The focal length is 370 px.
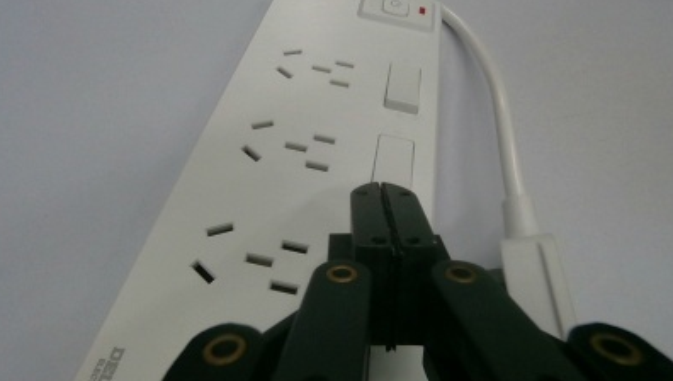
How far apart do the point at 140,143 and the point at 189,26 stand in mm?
84

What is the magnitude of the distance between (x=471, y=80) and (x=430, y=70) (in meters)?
0.05

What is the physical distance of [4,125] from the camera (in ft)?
0.51

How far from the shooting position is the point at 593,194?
0.17 meters

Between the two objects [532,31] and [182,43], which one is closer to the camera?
[182,43]

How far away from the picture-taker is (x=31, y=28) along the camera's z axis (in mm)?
190

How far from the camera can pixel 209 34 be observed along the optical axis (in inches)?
7.90

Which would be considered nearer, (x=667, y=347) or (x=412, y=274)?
(x=412, y=274)

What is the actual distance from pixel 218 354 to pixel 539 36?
0.860 ft

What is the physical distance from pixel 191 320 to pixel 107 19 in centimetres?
18.3

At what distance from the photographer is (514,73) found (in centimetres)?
21.0

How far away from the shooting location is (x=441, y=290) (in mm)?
65

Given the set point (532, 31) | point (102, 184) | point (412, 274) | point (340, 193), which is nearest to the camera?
point (412, 274)

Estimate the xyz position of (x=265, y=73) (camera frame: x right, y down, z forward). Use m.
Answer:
(-0.029, -0.048, 0.152)

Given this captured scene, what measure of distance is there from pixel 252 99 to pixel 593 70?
0.679 ft

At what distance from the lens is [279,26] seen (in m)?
0.17

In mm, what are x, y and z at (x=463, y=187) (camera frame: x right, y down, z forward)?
(56, -1, 161)

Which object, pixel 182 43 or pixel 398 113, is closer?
pixel 398 113

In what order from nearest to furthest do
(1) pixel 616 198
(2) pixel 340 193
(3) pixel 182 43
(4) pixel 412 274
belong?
(4) pixel 412 274, (2) pixel 340 193, (1) pixel 616 198, (3) pixel 182 43

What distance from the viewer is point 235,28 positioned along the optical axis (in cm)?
20.7

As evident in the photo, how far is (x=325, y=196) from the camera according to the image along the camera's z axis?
0.402 feet

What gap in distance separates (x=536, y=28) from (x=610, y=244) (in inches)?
6.14

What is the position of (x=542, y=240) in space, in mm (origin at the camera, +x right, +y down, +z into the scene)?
(61, 15, 108)
